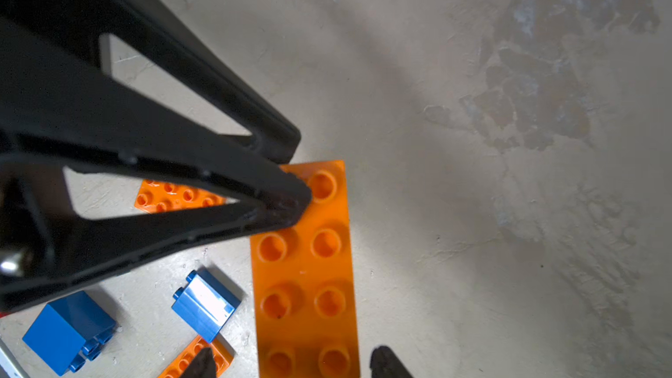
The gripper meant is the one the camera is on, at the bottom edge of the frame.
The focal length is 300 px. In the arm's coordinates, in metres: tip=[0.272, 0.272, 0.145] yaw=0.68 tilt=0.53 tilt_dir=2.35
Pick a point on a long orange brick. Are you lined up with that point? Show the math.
Long orange brick: pixel (306, 277)
Going straight down, the gripper lands at: (297, 359)
Error right in the image ≈ 0.002 m
Error up in the image ≈ 0.027 m
Image right, in the arm's axes = (cos(yaw), sin(yaw)) = (cos(0.68), sin(0.68)) = (0.778, 0.629)
Image up, in the arm's axes = (-sin(yaw), cos(yaw)) = (-0.629, 0.778)
Move = error right · image right + error up · image up = 0.002 · (0.778, 0.629) + 0.027 · (-0.629, 0.778) = (-0.015, 0.022) m
New position = tip + move = (0.272, 0.272) + (-0.015, 0.022) = (0.257, 0.294) m
Length of the move = √((-0.015)² + 0.022²) = 0.027 m
Lined up (within 0.02 m)? 0.027 ≥ 0.02, so no
